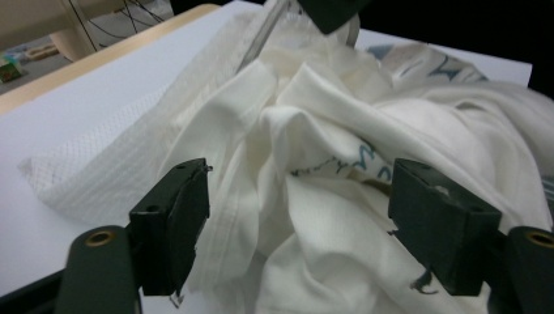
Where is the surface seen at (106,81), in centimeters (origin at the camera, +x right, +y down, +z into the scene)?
(-23.0, -10.1, 38.2)

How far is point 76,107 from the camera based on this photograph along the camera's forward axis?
0.342 meters

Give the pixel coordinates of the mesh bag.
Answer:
[110,162]

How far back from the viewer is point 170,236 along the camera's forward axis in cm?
6.6

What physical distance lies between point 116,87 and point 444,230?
40.8 cm

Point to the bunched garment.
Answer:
(314,162)

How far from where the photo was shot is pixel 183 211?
0.074m

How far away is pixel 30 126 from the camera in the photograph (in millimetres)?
321

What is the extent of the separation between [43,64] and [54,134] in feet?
5.486

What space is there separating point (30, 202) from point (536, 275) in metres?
0.331

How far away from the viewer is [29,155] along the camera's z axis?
0.290 metres

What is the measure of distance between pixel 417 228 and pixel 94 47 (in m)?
1.635

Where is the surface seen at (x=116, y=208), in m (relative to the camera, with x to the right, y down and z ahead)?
(-0.126, 0.041, 0.223)

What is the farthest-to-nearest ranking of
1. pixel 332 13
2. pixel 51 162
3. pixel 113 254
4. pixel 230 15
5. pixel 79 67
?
pixel 230 15 → pixel 79 67 → pixel 51 162 → pixel 332 13 → pixel 113 254

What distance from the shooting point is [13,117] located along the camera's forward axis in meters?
0.333

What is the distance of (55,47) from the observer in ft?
5.245

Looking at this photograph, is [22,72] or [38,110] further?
[22,72]

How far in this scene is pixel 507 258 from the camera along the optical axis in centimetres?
5.7

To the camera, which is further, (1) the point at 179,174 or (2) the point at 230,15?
(2) the point at 230,15
